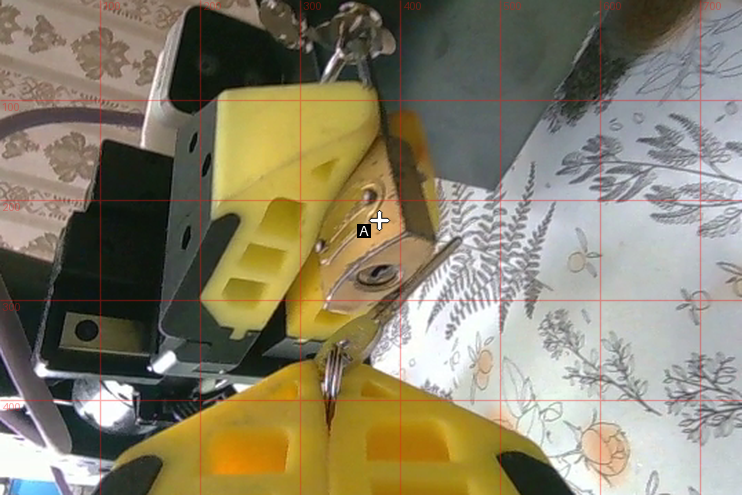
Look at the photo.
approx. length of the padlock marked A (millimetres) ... 34
